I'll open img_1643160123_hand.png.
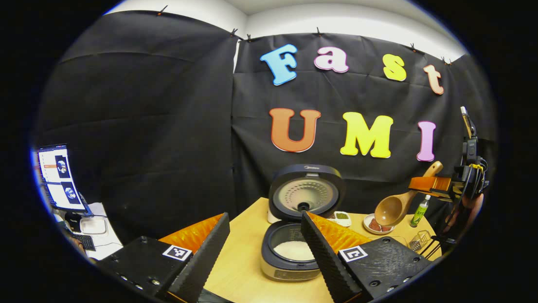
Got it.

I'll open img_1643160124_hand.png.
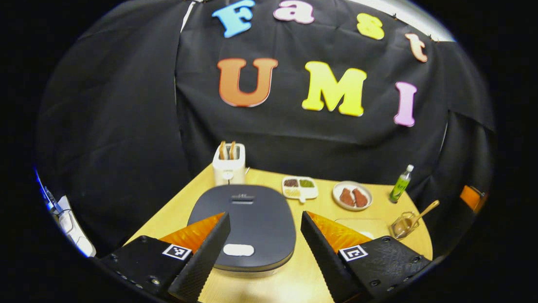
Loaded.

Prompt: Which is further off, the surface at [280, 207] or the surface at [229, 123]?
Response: Probably the surface at [229, 123].

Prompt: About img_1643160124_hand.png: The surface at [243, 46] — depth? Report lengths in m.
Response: Looks like 0.614 m.

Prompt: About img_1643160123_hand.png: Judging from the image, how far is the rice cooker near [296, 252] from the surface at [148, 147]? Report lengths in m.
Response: 0.801 m

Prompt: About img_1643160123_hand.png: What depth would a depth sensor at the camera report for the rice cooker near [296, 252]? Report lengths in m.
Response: Estimated at 0.400 m.

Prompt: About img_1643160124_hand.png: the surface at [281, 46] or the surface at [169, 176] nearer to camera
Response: The closer one is the surface at [281, 46].

